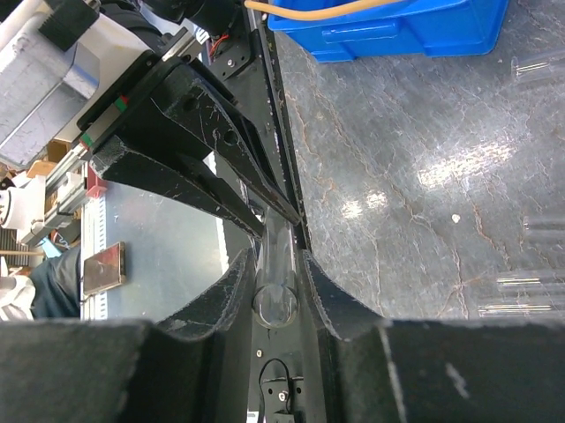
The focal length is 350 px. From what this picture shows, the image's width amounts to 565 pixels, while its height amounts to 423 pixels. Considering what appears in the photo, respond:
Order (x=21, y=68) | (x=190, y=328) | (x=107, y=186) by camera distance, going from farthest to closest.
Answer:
(x=107, y=186)
(x=21, y=68)
(x=190, y=328)

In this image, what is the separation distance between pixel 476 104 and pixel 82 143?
0.298 metres

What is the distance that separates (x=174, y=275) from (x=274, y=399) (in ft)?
0.806

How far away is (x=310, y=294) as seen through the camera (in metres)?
0.096

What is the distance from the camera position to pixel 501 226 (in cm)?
27.0

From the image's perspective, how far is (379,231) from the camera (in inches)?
13.16

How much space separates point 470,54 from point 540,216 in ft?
0.489

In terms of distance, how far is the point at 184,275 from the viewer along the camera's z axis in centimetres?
51.7

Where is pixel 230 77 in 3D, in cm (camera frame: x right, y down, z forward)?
(-7.3, -19.9, 50.5)

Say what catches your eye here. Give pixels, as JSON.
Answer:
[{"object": "tan rubber tube", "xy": [344, 7]}]

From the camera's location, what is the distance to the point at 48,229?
895mm

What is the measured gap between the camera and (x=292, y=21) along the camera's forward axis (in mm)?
325

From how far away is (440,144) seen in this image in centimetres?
30.8

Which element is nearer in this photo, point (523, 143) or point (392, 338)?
point (392, 338)

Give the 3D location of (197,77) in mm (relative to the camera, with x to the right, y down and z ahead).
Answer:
(-37, -60, 154)

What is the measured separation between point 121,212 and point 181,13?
385 mm

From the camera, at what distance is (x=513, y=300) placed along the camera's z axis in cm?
25.8

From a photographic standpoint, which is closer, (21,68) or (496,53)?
(21,68)
